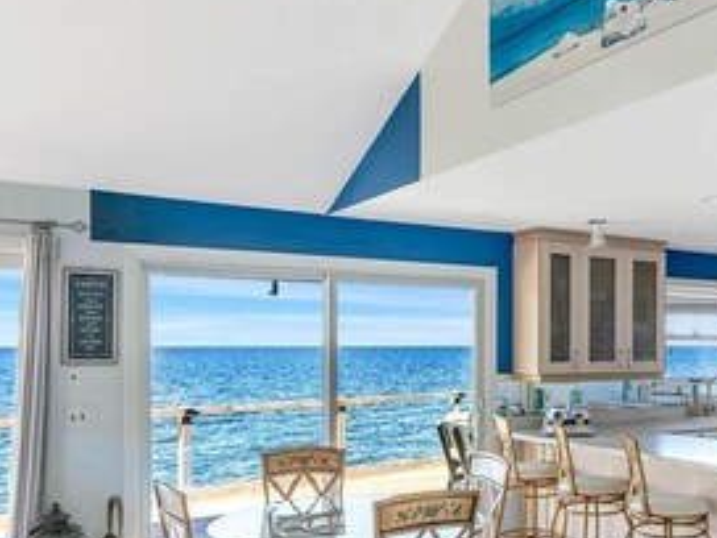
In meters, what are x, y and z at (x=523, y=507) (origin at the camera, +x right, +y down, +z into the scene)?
(1.27, 1.83, 5.93)

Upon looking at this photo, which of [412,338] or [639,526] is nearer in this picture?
[639,526]

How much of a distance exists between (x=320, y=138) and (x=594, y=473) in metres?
2.90

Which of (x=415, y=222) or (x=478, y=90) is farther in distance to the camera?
(x=415, y=222)

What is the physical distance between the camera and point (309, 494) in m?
5.21

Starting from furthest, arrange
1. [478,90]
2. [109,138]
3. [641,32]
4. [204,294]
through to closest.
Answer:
[204,294]
[109,138]
[478,90]
[641,32]

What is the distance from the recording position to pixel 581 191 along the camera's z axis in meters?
4.25

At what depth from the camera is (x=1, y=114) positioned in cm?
419

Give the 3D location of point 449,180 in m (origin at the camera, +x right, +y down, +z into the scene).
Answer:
(0.48, -0.44, 4.13)

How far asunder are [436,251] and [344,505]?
7.90 feet

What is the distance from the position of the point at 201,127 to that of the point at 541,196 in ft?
5.99

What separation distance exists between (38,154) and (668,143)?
10.4ft

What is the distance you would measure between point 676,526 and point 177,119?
3512mm

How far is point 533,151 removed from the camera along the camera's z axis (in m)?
3.45

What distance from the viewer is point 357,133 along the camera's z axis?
463cm

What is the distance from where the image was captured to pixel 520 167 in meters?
3.76

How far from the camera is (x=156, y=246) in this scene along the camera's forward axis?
17.1 feet

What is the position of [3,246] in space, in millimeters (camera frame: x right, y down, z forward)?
(-1873, -93, 4841)

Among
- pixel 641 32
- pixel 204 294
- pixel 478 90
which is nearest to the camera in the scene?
pixel 641 32

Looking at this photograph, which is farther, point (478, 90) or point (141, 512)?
point (141, 512)

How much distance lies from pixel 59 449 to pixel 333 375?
1.71m

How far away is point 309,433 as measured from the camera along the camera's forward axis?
5.61 metres

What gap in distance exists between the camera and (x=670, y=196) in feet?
14.0
